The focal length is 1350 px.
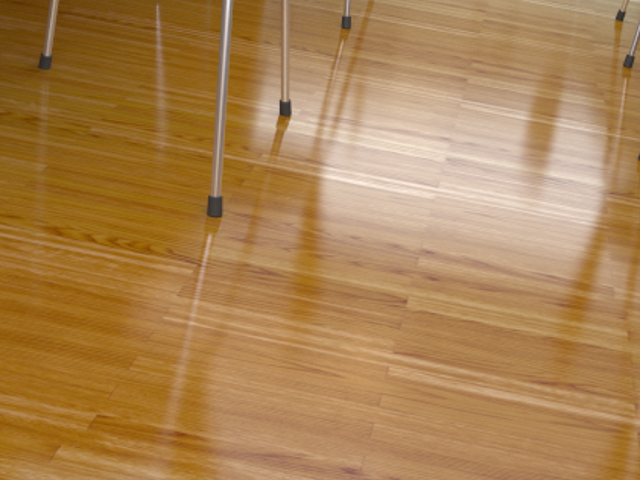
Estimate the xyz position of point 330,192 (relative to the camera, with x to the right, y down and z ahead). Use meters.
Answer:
(0.01, -0.06, 1.69)

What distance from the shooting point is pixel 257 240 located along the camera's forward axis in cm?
152

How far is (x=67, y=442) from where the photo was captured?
1.10 meters

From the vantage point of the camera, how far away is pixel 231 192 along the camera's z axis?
1640 millimetres

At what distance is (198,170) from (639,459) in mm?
710

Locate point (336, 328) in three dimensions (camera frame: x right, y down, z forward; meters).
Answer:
(0.02, 0.09, 1.35)

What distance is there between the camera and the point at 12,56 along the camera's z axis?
201 centimetres

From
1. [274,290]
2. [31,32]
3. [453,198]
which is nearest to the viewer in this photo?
[274,290]

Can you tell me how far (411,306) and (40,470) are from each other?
481 mm

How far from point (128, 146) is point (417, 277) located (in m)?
0.46

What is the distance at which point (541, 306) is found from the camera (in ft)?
4.81

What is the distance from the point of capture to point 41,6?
2.28m

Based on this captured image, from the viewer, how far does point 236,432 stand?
1.15 metres

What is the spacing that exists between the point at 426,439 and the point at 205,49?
1.15m

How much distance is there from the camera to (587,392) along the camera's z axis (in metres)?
1.30

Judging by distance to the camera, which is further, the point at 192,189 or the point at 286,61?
the point at 286,61

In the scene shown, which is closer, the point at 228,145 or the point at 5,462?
the point at 5,462

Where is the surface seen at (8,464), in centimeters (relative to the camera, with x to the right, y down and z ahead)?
(-24, 17, 107)

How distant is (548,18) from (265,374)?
172cm

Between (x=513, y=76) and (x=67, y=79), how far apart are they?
79 cm

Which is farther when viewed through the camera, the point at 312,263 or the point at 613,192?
the point at 613,192

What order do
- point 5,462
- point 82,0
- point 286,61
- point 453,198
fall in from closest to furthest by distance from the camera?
1. point 5,462
2. point 453,198
3. point 286,61
4. point 82,0

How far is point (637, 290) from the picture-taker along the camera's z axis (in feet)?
5.05
